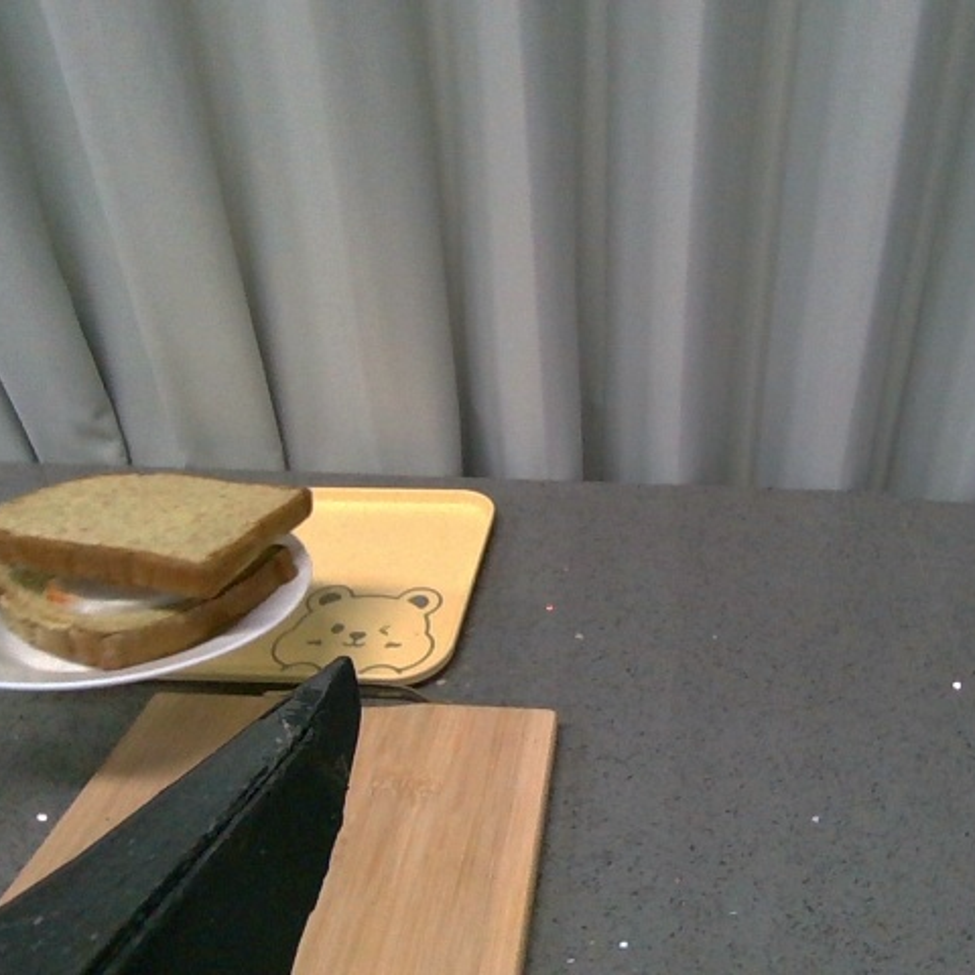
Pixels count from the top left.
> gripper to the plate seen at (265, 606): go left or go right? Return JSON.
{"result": "left"}
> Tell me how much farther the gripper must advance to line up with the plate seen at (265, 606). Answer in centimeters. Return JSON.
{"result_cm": 27.5}
